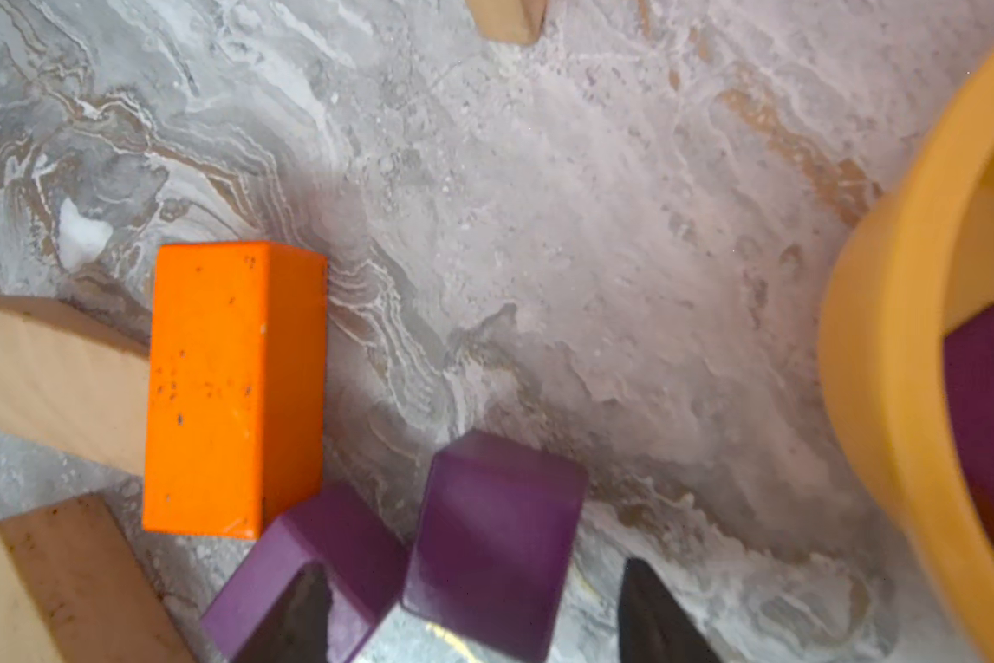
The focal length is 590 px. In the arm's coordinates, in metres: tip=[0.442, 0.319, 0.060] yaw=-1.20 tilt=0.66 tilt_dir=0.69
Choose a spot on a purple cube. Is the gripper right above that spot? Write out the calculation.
Purple cube: at (506, 495)
Where the gripper would land: (487, 562)
Offset right in the picture ≈ 0.005 m
Offset up in the picture ≈ 0.012 m
Picture right, in the arm's axes = (cos(yaw), sin(yaw)) = (cos(-1.20), sin(-1.20)) = (0.362, -0.932)
Picture up, in the arm's axes = (-sin(yaw), cos(yaw)) = (0.932, 0.362)
Move = offset right · picture right + offset up · picture up = 0.005 · (0.362, -0.932) + 0.012 · (0.932, 0.362) = (0.013, 0.000) m
New position = tip + move = (0.442, 0.319) + (0.013, 0.000) = (0.455, 0.319) m
Distance to move = √(0.013² + 0.000²) = 0.013 m
Lined up (within 0.02 m)? 0.013 < 0.02, so yes
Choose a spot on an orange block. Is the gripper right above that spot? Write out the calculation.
Orange block: at (235, 397)
Where the gripper would land: (487, 562)
Offset right in the picture ≈ -0.053 m
Offset up in the picture ≈ 0.028 m
Picture right, in the arm's axes = (cos(yaw), sin(yaw)) = (cos(-1.20), sin(-1.20)) = (0.362, -0.932)
Picture up, in the arm's axes = (-sin(yaw), cos(yaw)) = (0.932, 0.362)
Move = offset right · picture right + offset up · picture up = -0.053 · (0.362, -0.932) + 0.028 · (0.932, 0.362) = (0.007, 0.060) m
New position = tip + move = (0.442, 0.319) + (0.007, 0.060) = (0.449, 0.379) m
Distance to move = √(0.007² + 0.060²) = 0.060 m
Lined up (within 0.02 m)? 0.060 ≥ 0.02, so no
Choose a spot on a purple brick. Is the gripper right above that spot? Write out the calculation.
Purple brick: at (334, 530)
Where the gripper would land: (487, 562)
Offset right in the picture ≈ -0.035 m
Offset up in the picture ≈ 0.002 m
Picture right, in the arm's axes = (cos(yaw), sin(yaw)) = (cos(-1.20), sin(-1.20)) = (0.362, -0.932)
Picture up, in the arm's axes = (-sin(yaw), cos(yaw)) = (0.932, 0.362)
Move = offset right · picture right + offset up · picture up = -0.035 · (0.362, -0.932) + 0.002 · (0.932, 0.362) = (-0.011, 0.033) m
New position = tip + move = (0.442, 0.319) + (-0.011, 0.033) = (0.431, 0.352) m
Distance to move = √((-0.011)² + 0.033²) = 0.035 m
Lined up (within 0.02 m)? 0.035 ≥ 0.02, so no
